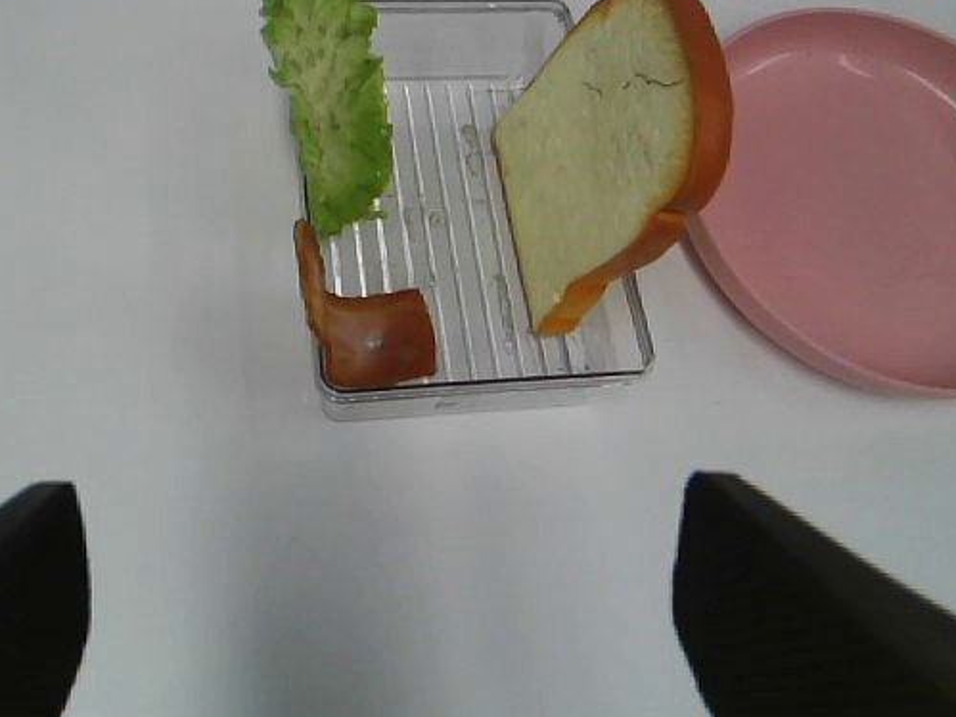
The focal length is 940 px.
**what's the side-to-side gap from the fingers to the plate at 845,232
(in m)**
right 0.231 meters

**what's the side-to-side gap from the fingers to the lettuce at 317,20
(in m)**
left 0.022 meters

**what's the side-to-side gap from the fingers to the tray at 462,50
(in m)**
right 0.046 meters

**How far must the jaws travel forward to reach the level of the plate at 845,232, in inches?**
about 13.3 inches

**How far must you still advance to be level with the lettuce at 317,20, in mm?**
about 313 millimeters

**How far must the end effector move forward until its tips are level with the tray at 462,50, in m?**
about 0.371 meters

